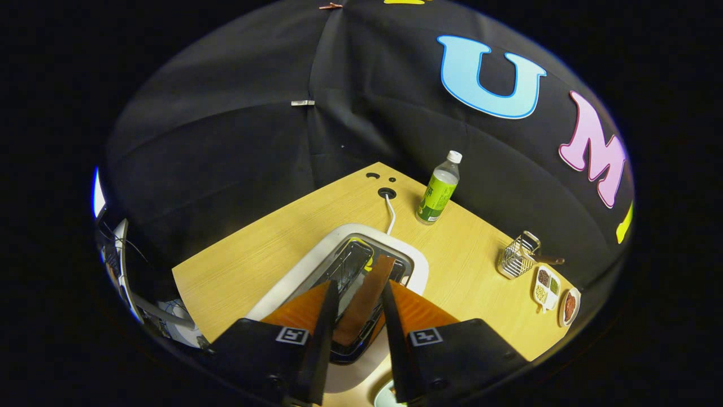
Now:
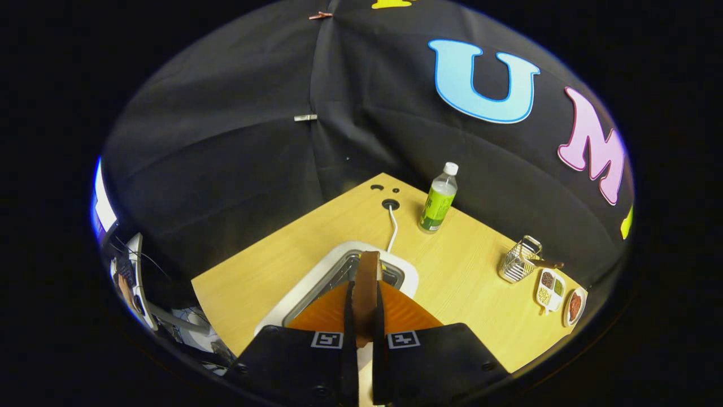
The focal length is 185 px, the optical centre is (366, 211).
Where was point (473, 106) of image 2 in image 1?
[478, 100]
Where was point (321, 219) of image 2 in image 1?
[314, 205]
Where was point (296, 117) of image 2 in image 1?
[293, 102]
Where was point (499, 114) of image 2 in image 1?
[503, 109]
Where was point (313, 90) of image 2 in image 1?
[313, 77]
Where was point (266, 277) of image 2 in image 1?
[252, 266]
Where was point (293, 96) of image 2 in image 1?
[292, 81]
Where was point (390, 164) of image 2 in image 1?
[387, 154]
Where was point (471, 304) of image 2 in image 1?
[471, 299]
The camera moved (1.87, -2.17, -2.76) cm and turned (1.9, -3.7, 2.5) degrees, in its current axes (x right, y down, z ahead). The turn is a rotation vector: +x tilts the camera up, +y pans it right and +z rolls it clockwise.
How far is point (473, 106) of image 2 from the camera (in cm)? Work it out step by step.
In image 1: (478, 100)
Lens distortion: too large to triangulate
Depth by eye ≈ 38.0 cm
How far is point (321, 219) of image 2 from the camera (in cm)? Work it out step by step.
In image 1: (314, 205)
Lens distortion: small
Corrected for the turn = (314, 205) rotated by (-1.9, 3.7, -2.5) degrees = (327, 213)
Shift in x = 327 - 321 = 6 px, too small to triangulate
Depth by eye ≈ 49.8 cm
